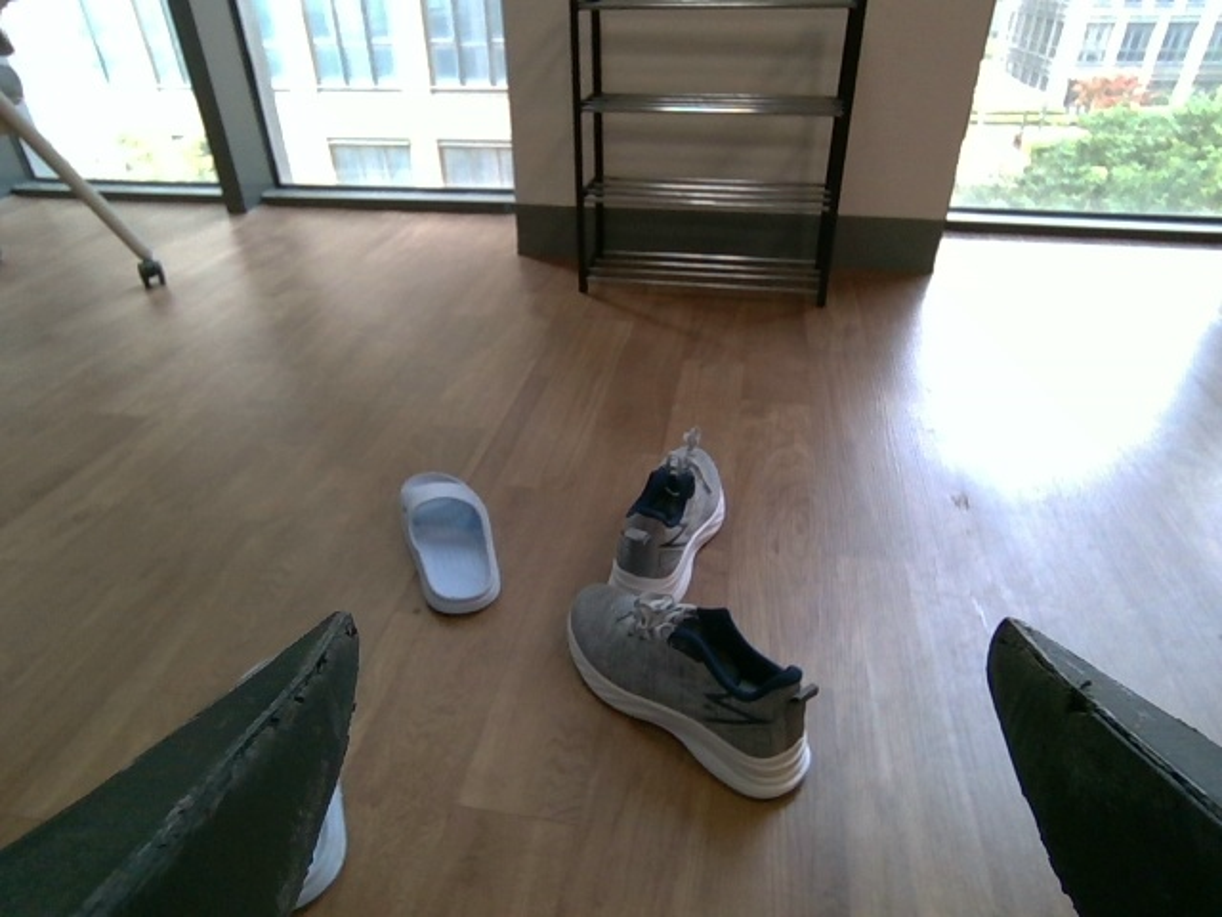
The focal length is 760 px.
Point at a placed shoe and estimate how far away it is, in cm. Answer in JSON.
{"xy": [673, 663], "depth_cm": 63.1}
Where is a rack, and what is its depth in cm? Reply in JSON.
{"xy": [604, 191], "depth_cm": 161.0}
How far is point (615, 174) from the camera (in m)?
1.604
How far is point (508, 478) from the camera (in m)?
0.993
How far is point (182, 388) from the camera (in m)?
1.212
